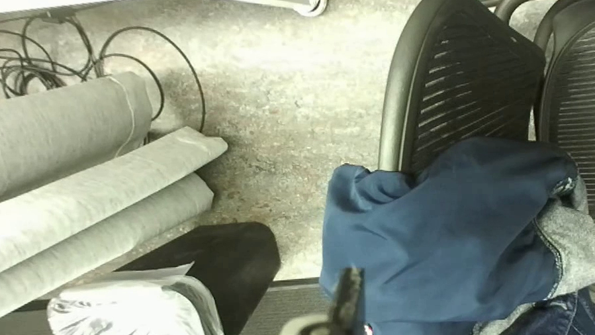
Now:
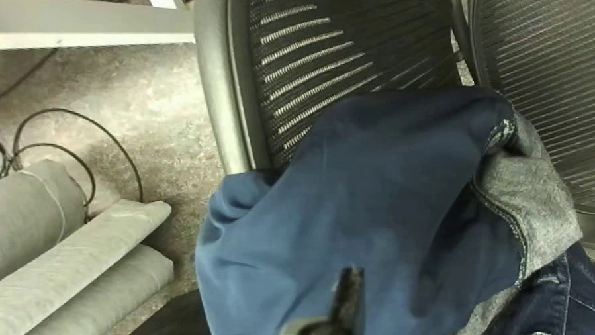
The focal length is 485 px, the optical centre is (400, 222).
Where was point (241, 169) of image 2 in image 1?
[390, 168]
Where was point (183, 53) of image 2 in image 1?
[279, 13]
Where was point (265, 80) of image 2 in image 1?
[421, 112]
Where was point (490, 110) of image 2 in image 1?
[563, 169]
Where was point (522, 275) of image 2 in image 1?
[550, 295]
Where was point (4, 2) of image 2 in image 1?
out of view
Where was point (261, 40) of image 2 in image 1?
[426, 84]
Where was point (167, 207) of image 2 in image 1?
[225, 145]
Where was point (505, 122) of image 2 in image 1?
[569, 180]
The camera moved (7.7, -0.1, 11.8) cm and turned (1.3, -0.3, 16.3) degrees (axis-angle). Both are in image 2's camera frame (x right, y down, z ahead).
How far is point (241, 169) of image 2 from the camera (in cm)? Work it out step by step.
Same point in image 1: (390, 168)
Lens distortion: small
With the camera's turn undone = (390, 168) rotated by (-1.3, 0.3, -16.3) degrees = (379, 184)
Parallax in x = 379 - 241 = 138 px
Pixels from centre = 379 - 400 = -21 px
Depth = (focal length × move right - pixels from centre × move ahead) / parallax = (485 × 7.7 - (-21) × 11.8) / 138 = (3734.5 - (-247.8)) / 138 = 3982.3 / 138 = 28.9 cm
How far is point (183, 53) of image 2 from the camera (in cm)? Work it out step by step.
Same point in image 1: (279, 13)
Lens distortion: small
With the camera's turn undone = (279, 13) rotated by (-1.3, 0.3, -16.3) degrees = (231, 67)
Parallax in x = 231 - 183 = 48 px
Pixels from centre = 231 - 400 = -169 px
Depth = (focal length × move right - pixels from centre × move ahead) / parallax = (485 × 7.7 - (-169) × 11.8) / 48 = (3734.5 - (-1994.2)) / 48 = 5728.7 / 48 = 119.3 cm
